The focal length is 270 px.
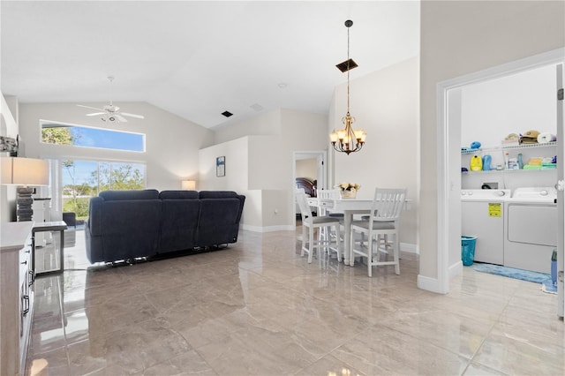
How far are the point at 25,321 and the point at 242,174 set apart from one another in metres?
5.65

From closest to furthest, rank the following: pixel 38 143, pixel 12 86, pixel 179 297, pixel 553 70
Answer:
pixel 179 297
pixel 553 70
pixel 12 86
pixel 38 143

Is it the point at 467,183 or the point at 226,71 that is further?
the point at 226,71

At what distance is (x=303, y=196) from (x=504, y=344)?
2.61 metres

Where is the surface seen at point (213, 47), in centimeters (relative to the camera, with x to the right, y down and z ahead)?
(-130, -264, 504)

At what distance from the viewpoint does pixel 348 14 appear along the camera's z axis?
3789mm

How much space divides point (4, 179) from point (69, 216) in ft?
17.2

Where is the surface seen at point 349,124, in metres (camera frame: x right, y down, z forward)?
(1.06, -1.01, 4.26)

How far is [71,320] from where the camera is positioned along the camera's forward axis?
2.09m

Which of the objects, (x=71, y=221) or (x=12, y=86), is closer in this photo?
(x=12, y=86)

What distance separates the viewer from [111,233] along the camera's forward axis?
3387 mm

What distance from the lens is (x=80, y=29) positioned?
3.90 m

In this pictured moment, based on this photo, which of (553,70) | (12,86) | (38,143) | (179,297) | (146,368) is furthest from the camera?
(38,143)

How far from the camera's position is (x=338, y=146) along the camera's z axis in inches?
224

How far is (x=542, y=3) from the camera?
6.77ft

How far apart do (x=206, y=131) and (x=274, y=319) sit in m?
8.46

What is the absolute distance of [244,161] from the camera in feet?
23.1

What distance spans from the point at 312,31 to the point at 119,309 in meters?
4.42

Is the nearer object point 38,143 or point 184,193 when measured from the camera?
point 184,193

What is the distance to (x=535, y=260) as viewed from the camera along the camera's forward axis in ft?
10.7

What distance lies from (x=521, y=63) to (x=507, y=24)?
1.21ft

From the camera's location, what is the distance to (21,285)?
5.04 feet

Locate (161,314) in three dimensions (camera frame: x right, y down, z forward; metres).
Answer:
(-0.99, 1.03, 2.20)
